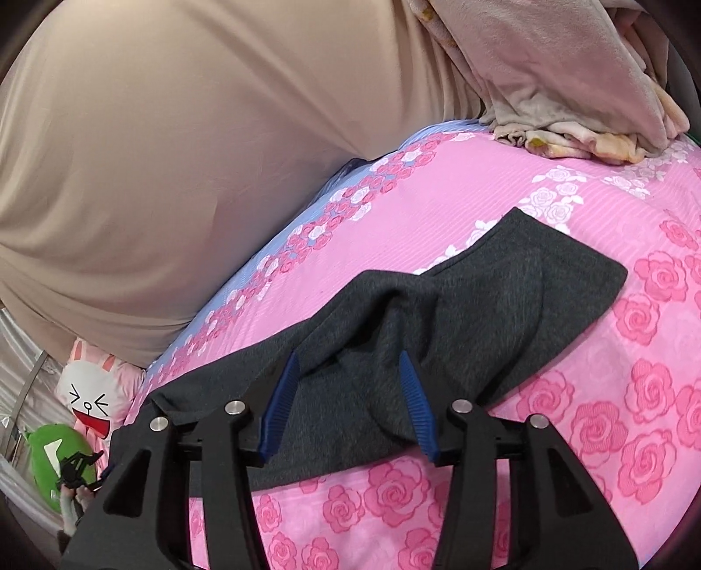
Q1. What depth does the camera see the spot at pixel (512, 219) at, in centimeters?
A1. 18.0 cm

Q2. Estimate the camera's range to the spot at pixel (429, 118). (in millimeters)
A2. 416 mm

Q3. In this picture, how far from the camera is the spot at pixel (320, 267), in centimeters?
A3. 35.1 cm

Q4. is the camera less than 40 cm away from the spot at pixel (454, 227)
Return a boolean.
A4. true

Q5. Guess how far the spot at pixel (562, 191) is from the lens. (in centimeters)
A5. 16.4 cm

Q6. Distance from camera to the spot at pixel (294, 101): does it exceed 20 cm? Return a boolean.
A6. true

